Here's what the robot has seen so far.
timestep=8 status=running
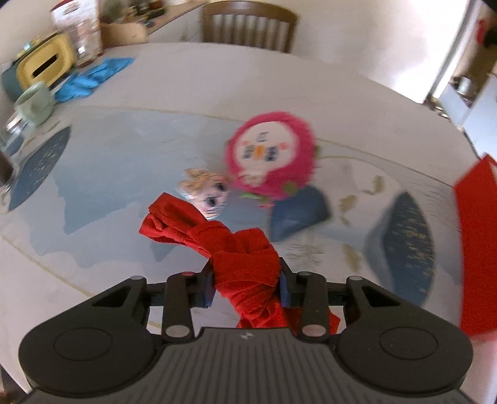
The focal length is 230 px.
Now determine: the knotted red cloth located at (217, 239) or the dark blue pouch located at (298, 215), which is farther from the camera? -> The dark blue pouch
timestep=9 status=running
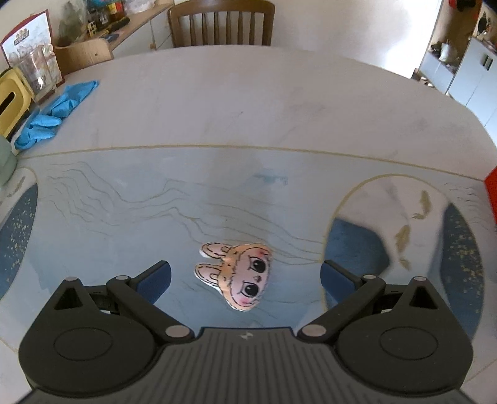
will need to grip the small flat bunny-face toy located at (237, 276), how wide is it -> ~2.1 inches
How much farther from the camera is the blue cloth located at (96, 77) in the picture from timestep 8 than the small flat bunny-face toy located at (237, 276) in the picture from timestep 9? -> 8.8 inches
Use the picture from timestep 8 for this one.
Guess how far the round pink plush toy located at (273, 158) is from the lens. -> ~8.4 inches
